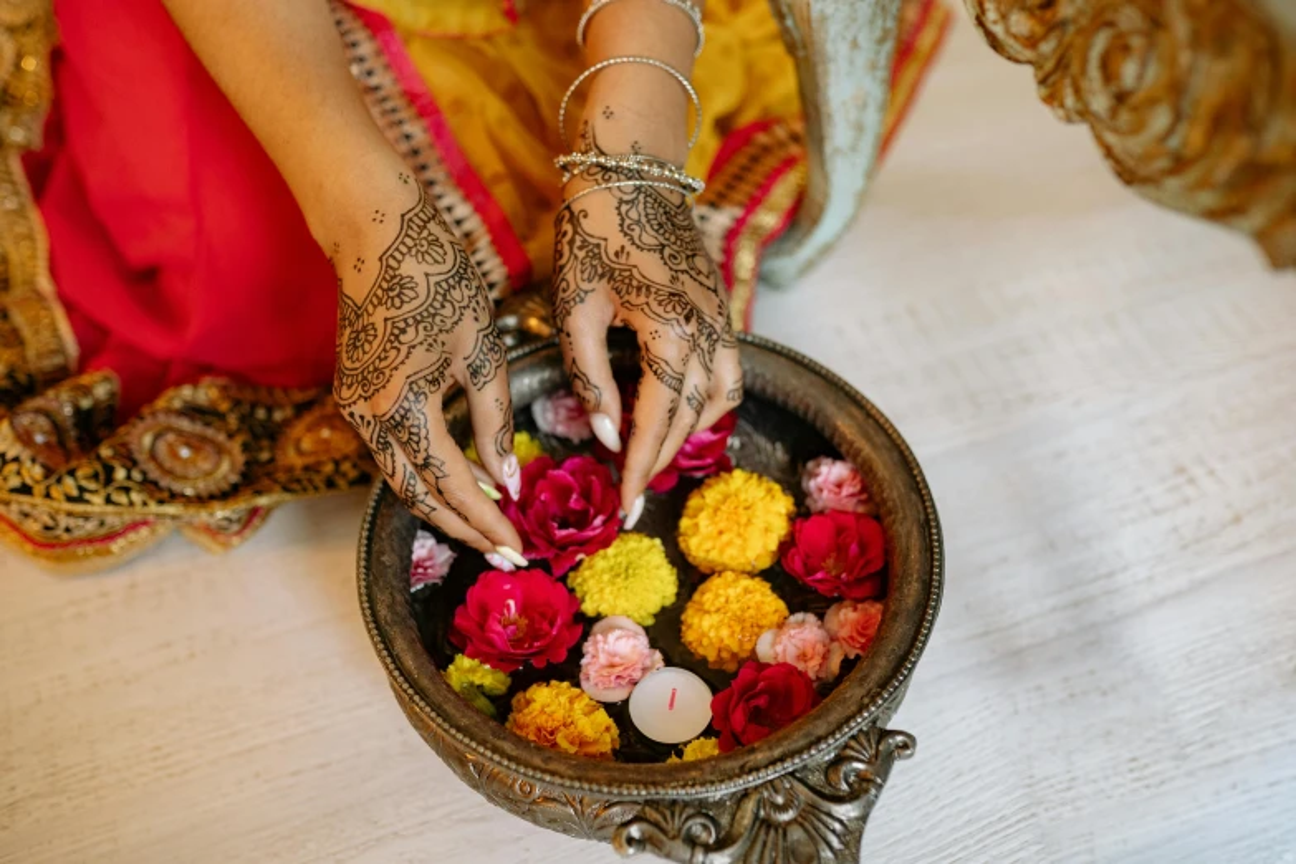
> Estimate how far from the lens the beaded silver bracelet @ (629, 166) is. Roughly is fine.
The beaded silver bracelet @ (629, 166) is at a depth of 68 cm.
> Estimate how far from the lens the ornate metal bowl is. Roughly is fine.
The ornate metal bowl is at a depth of 56 cm.
> Estimate how far from the lens the pink carnation @ (801, 648) is. Roughly is fine.
The pink carnation @ (801, 648) is at a depth of 64 cm.
> Estimate how far from the lens the white floating candle is. Roughly is fine.
The white floating candle is at a depth of 64 cm.
> Estimate how far from the lens the pearl bracelet @ (618, 63) is. Roughly is fine.
The pearl bracelet @ (618, 63) is at a depth of 71 cm.
> Estimate how far from the lens point (1263, 197) is. Roughly is fine.
Point (1263, 197) is at a depth of 45 cm.
